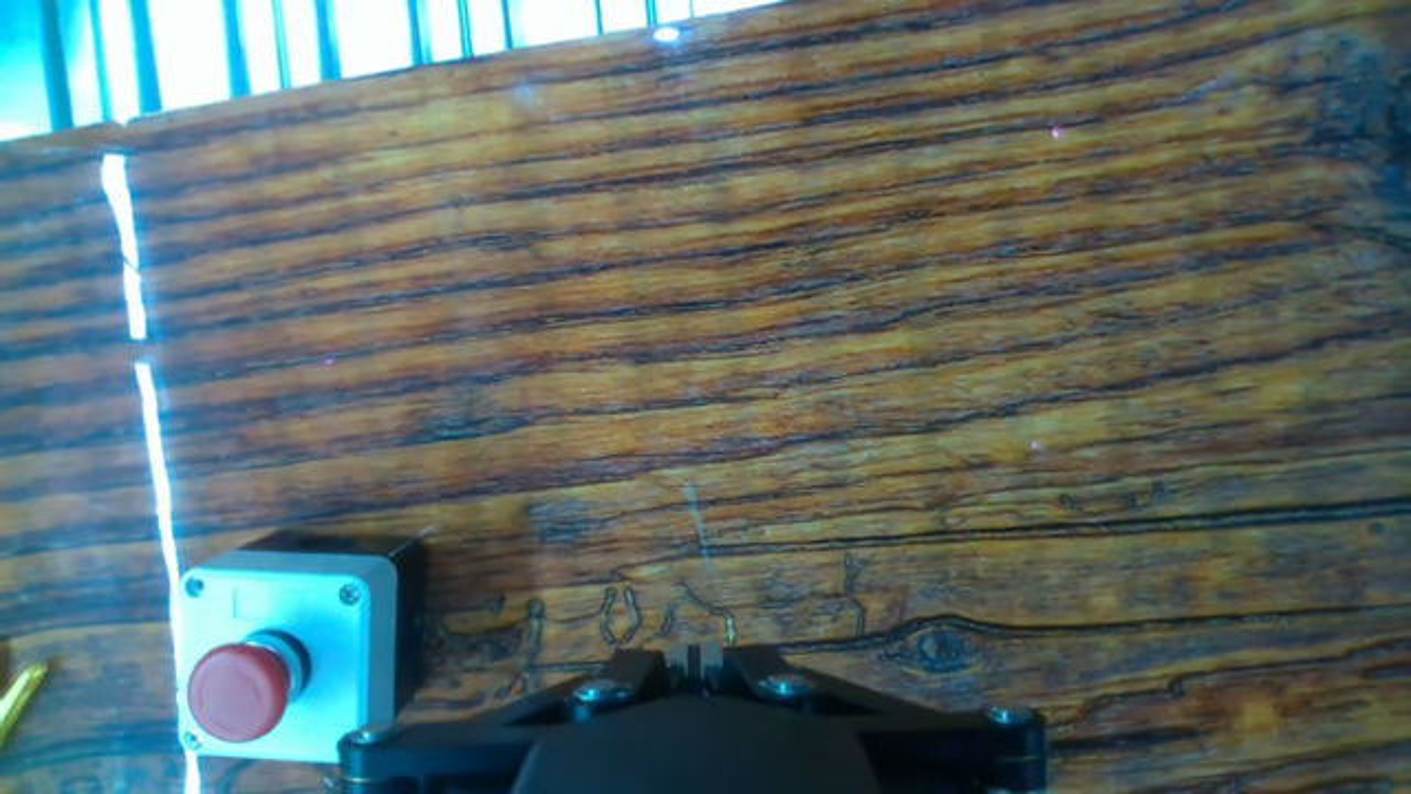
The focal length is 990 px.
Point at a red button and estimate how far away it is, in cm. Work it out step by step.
Location: (237, 687)
Endpoints: (191, 685), (287, 701)
Apparent span = sqrt((287 - 191)^2 + (701 - 685)^2) = 97 px
Actual span ≈ 3.2 cm
Distance = focal length * actual span / apparent span = 990 * 3.2 / 97 = 32.7 cm
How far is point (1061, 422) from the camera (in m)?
0.421
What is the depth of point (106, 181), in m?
0.429
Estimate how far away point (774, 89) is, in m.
0.417
